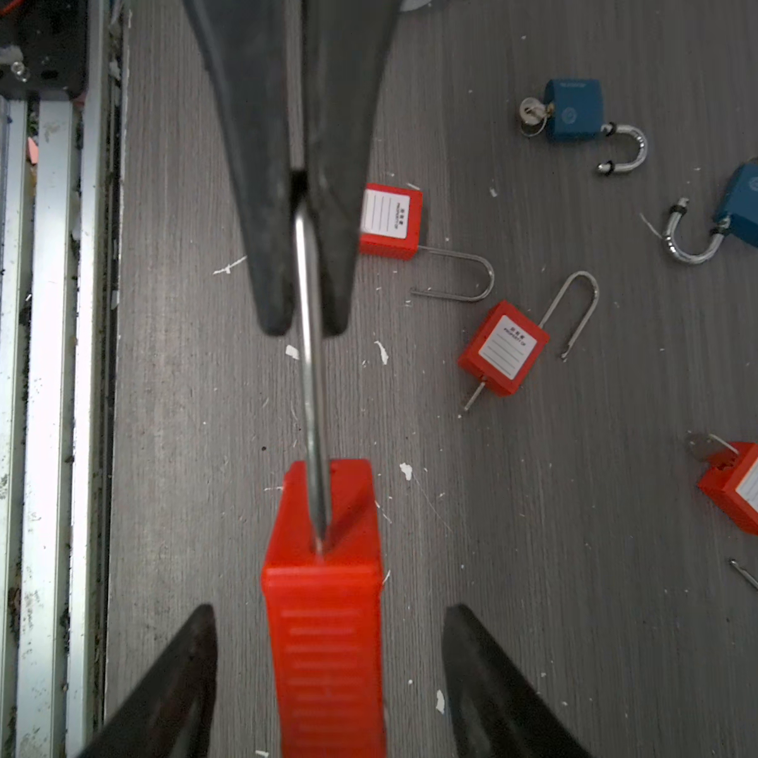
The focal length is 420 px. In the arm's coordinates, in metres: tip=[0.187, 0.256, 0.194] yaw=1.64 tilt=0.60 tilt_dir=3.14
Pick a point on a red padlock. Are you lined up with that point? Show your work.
Red padlock: at (323, 631)
Where the gripper would land if lowered straight down: (332, 624)
Gap right in the picture ≈ -0.002 m
Gap up in the picture ≈ 0.009 m
Picture right, in the arm's axes = (cos(yaw), sin(yaw)) = (cos(1.64), sin(1.64)) = (-0.069, 0.998)
Picture up, in the arm's axes = (-sin(yaw), cos(yaw)) = (-0.998, -0.069)
Move = gap right × picture right + gap up × picture up = -0.002 × (-0.069, 0.998) + 0.009 × (-0.998, -0.069) = (-0.009, -0.003) m
Goal = tip + move = (0.187, 0.256) + (-0.009, -0.003) = (0.178, 0.253) m
Distance to move = √((-0.009)² + (-0.003)²) = 0.009 m
Lined up (within 0.02 m)? 0.009 < 0.02, so yes
